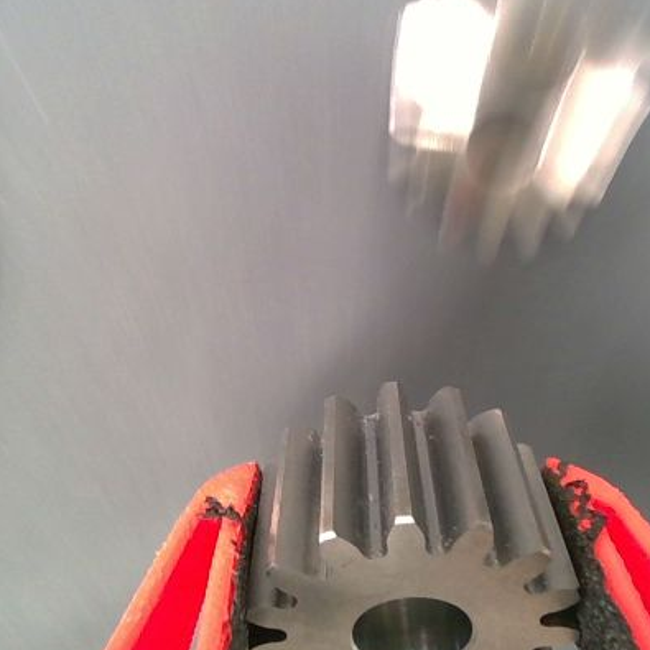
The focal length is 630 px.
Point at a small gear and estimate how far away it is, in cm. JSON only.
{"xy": [412, 576], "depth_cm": 7.4}
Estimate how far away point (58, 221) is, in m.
0.150
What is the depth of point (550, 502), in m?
0.084
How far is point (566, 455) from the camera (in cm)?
17.9
